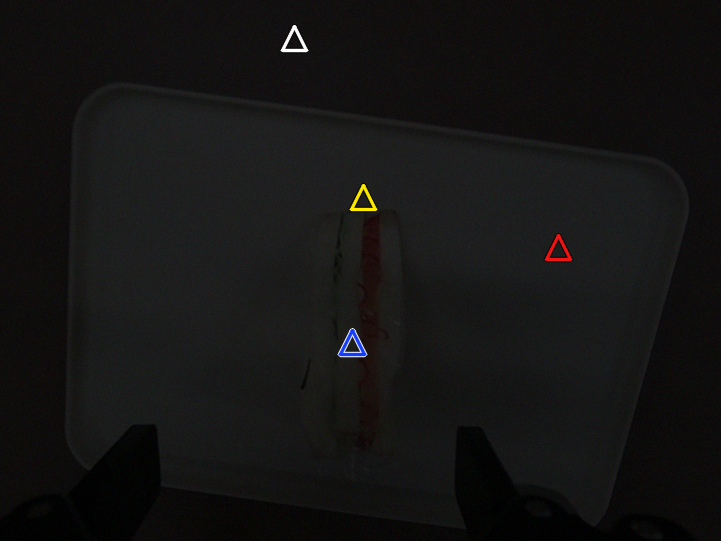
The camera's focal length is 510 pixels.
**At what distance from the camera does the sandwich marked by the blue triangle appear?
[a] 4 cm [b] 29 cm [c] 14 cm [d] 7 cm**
b

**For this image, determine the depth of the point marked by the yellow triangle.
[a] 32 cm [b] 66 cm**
a

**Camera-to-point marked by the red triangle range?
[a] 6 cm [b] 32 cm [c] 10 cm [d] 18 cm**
b

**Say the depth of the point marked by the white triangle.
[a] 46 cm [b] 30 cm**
b

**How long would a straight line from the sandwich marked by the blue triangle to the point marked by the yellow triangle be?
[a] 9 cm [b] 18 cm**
a

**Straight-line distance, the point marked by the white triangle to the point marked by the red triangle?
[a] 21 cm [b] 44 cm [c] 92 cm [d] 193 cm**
a

